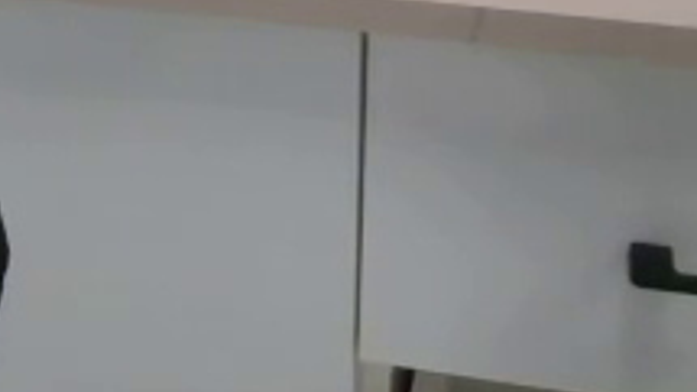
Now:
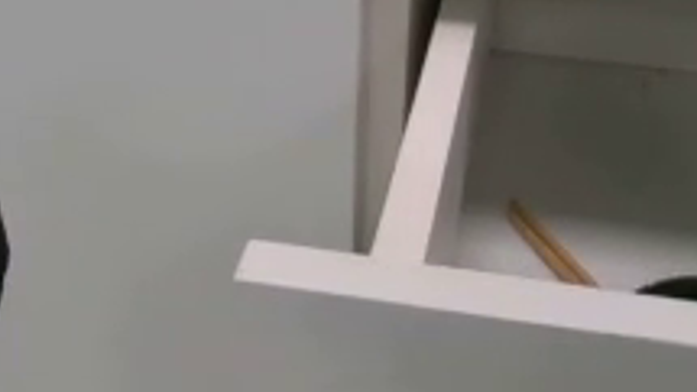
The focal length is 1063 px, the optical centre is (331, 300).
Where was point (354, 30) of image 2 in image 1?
out of view
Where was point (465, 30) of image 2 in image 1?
out of view
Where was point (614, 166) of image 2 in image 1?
out of view
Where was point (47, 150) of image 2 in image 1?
out of view
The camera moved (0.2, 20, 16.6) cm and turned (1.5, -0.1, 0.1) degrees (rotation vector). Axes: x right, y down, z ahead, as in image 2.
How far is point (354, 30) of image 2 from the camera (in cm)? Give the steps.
Same point in image 1: out of view, so can't triangulate
Estimated depth ≈ 46.3 cm
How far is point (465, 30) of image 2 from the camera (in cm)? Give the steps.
Same point in image 1: out of view, so can't triangulate
Estimated depth ≈ 45.4 cm
